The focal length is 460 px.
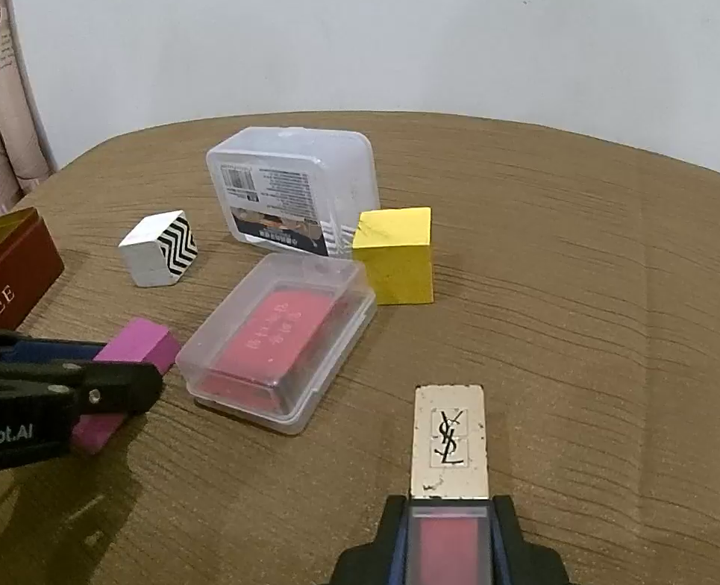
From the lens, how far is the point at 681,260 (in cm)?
20.5

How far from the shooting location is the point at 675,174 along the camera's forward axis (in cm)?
28.6

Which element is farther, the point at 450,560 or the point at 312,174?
the point at 312,174

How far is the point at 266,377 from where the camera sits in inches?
6.13

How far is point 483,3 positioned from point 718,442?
1.215 ft

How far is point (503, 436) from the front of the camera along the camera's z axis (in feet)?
0.475

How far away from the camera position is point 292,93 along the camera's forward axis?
47.0 cm

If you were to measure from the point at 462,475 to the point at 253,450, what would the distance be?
82 mm

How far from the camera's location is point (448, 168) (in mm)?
307

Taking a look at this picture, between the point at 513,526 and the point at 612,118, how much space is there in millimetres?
360

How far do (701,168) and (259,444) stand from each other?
39.2 cm

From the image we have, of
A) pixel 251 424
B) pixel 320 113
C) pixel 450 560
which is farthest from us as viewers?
pixel 320 113

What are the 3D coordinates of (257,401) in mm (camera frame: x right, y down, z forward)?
(-38, 38, 160)

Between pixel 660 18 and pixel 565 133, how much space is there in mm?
140

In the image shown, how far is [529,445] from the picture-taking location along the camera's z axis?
0.140 m

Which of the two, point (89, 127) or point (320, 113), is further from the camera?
point (89, 127)

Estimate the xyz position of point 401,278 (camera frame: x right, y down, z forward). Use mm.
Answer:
(18, -6, 198)

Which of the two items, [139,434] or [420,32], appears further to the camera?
[420,32]

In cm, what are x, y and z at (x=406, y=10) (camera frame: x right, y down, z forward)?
(2.9, -26.3, 36.2)

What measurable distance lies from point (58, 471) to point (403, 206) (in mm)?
236

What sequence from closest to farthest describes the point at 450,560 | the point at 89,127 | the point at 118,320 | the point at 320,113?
the point at 450,560 < the point at 118,320 < the point at 320,113 < the point at 89,127

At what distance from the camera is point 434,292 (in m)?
0.209

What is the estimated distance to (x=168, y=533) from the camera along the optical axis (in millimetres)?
136
